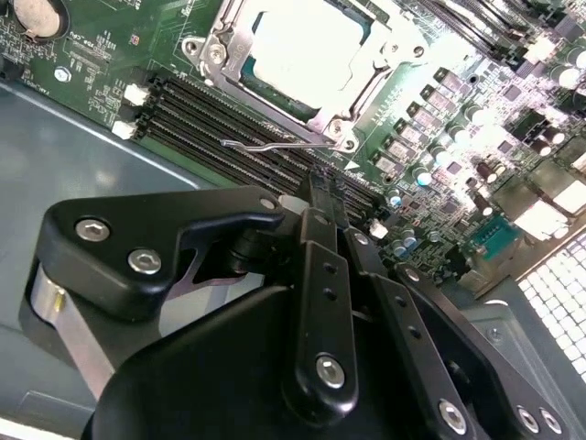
What is the distance between the camera and the locking lever at (275, 146)? A rough figure will do.
About 0.20 metres from the camera.
Checking: how far is the cpu cover at (221, 45) from my camera right now? A rough figure will do.
Close to 0.17 metres.
distance from camera to the surface at (496, 217)? A rough figure will do.
It's roughly 0.22 metres from the lens.
Say the depth of the surface at (395, 151). A rough figure will do.
Approximately 0.19 metres.
distance camera the surface at (442, 68)
A rough figure will do.
Its depth is about 0.18 metres.
What's the distance from my viewpoint to the surface at (557, 203)? A rough figure will do.
0.18 metres.
Check: the surface at (35, 60) nearer than 0.4 metres to camera? Yes or no?
yes
In this picture, how far from the camera is the surface at (550, 121)? A rough figure will do.
Looks like 0.18 metres.
